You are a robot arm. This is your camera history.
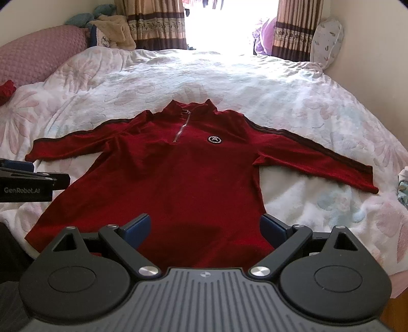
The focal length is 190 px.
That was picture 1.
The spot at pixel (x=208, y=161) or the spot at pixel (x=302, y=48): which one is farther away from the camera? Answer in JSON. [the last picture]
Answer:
{"value": "spot at pixel (x=302, y=48)"}
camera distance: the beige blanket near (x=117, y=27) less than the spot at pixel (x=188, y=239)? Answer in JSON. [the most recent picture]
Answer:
{"value": false}
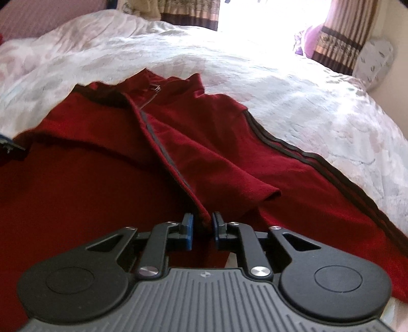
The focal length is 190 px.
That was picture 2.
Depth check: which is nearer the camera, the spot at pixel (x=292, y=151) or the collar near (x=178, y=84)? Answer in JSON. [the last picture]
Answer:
{"value": "spot at pixel (x=292, y=151)"}
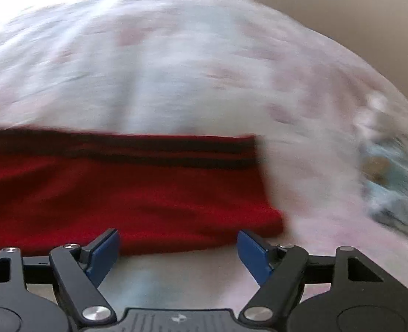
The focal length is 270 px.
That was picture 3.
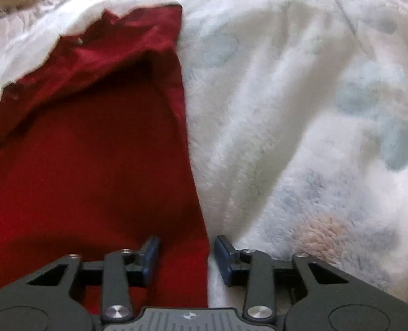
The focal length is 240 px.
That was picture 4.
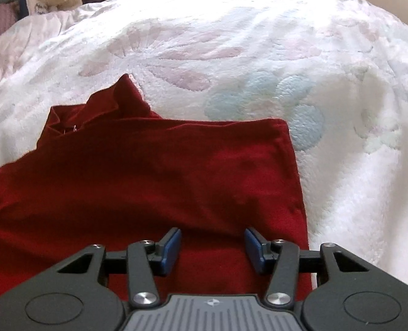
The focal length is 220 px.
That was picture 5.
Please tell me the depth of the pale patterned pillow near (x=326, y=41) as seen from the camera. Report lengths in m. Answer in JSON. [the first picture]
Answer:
{"value_m": 1.355}
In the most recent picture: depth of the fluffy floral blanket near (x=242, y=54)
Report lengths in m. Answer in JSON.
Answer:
{"value_m": 0.308}
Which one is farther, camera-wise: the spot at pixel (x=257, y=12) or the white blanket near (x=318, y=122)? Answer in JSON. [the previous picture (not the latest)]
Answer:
{"value": "spot at pixel (x=257, y=12)"}
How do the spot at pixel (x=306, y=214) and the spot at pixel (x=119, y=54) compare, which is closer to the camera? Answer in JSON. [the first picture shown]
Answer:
{"value": "spot at pixel (x=306, y=214)"}
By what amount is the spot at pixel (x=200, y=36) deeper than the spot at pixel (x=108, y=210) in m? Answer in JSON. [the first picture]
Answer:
{"value_m": 1.692}
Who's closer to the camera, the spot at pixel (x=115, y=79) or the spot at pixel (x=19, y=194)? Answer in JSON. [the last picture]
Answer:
{"value": "spot at pixel (x=19, y=194)"}
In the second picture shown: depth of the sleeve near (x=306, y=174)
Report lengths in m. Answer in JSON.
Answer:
{"value_m": 0.200}
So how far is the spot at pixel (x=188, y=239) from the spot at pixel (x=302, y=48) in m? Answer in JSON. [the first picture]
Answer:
{"value_m": 2.287}
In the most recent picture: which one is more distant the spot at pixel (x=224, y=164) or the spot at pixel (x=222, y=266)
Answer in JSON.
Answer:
{"value": "spot at pixel (x=224, y=164)"}
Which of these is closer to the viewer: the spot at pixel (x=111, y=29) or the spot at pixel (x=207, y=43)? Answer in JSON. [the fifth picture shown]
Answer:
{"value": "spot at pixel (x=207, y=43)"}
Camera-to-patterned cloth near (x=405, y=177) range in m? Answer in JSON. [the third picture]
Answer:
{"value_m": 0.223}
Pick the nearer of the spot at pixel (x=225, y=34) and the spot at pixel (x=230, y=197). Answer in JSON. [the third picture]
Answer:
{"value": "spot at pixel (x=230, y=197)"}
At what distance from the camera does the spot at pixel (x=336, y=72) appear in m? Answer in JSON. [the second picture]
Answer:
{"value_m": 1.341}
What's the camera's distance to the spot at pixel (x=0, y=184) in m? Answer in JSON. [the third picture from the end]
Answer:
{"value_m": 0.179}
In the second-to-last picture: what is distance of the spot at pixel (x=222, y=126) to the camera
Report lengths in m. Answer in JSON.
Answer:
{"value_m": 0.184}
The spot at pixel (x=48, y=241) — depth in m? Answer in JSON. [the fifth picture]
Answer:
{"value_m": 0.147}
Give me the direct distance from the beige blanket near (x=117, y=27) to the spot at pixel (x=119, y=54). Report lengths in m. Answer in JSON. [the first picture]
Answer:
{"value_m": 0.526}
